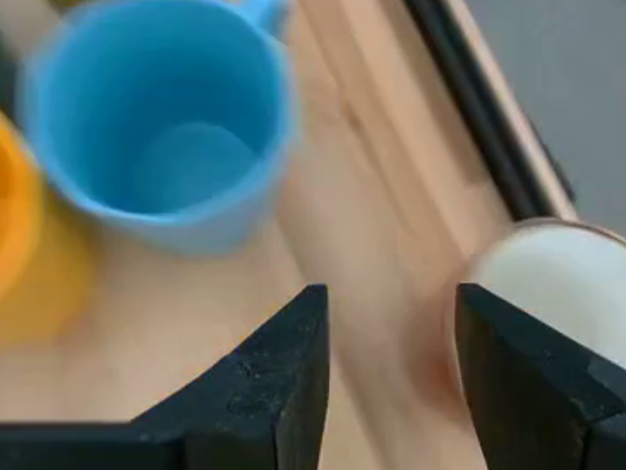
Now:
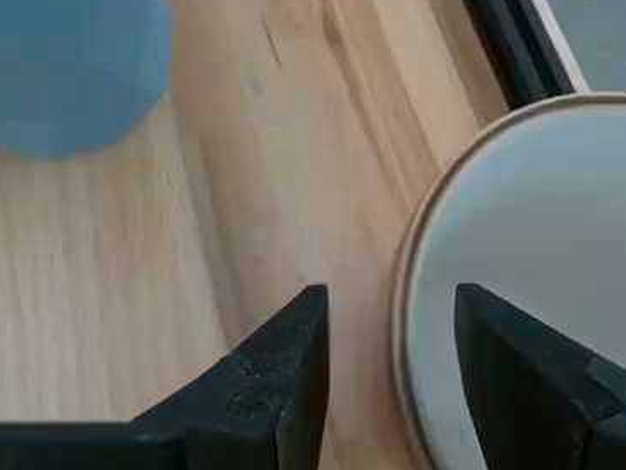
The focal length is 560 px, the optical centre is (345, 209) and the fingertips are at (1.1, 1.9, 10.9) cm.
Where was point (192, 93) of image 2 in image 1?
[283, 203]
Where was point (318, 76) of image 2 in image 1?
[352, 164]
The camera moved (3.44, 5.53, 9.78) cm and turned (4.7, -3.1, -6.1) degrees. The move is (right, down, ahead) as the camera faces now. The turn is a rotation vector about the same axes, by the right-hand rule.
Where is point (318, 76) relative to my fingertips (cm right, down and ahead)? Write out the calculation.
Match in image 1: (352, 164)
Lens distortion: small
Corrected for the turn = (352, 164) rotated by (-4.7, 3.1, 6.1) degrees = (385, 213)
Shift in y = 213 - 76 = 137 px
Pixels from centre = 213 - 209 = 4 px
Depth = (focal length · move down - pixels from centre · move ahead) / shift = (560 · 5.53 - 4 · 9.78) / 137 = (3096.8 - 39.12) / 137 = 3057.68 / 137 = 22.3 cm
Right of the camera = (x - centre x) · depth / focal length = (318 - 345) · 22.3 / 560 = -1.1 cm
Down from the camera = (y - centre y) · depth / focal length = (76 - 209) · 22.3 / 560 = -5.3 cm
From the fingertips = (right, down, depth) - fingertips = (-1.1, -5.3, 22.3) - (1.1, 1.9, 10.9) = (-2.2, -7.2, 11.4) cm
If I closed now, would that point be between the fingertips? no
